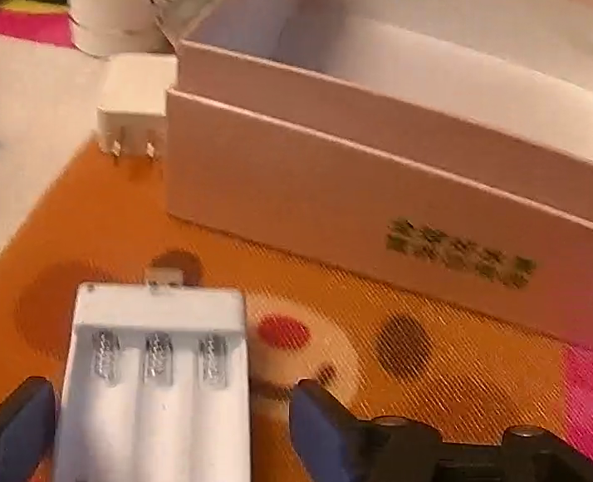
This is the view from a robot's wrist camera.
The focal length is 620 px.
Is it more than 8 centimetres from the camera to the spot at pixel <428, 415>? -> Yes.
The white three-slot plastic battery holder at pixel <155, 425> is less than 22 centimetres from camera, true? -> Yes.
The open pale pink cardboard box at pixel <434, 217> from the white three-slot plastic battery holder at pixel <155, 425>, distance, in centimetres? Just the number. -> 9.3
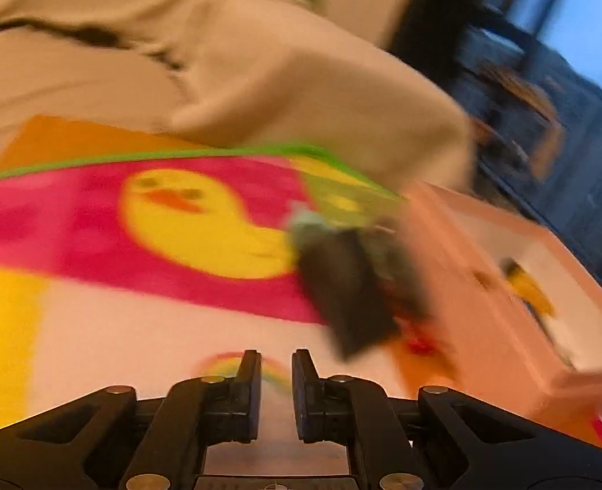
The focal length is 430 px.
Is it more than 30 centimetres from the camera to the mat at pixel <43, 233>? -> No.
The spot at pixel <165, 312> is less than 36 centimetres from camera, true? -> Yes.
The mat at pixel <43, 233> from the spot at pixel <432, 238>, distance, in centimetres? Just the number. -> 25.0
